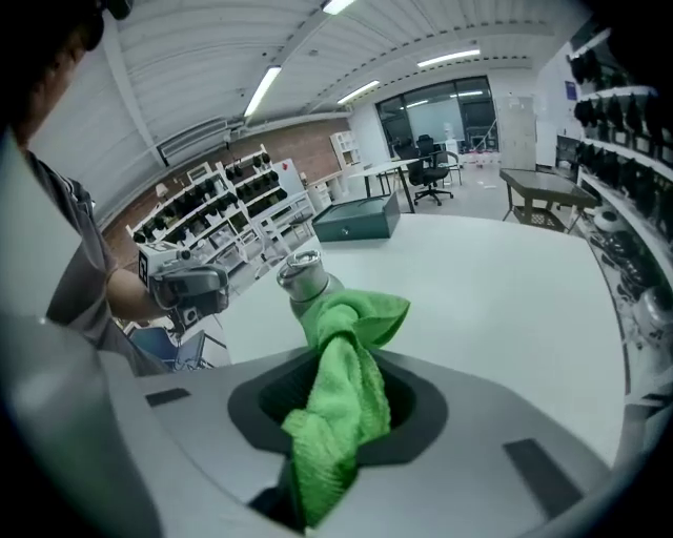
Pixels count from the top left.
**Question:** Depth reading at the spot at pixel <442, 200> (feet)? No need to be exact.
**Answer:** 7 feet

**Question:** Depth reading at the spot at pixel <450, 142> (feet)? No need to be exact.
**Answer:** 10 feet

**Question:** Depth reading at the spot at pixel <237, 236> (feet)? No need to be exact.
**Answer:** 9 feet

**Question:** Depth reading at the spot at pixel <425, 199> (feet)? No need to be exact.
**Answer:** 8 feet

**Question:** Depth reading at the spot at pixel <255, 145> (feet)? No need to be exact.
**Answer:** 9 feet

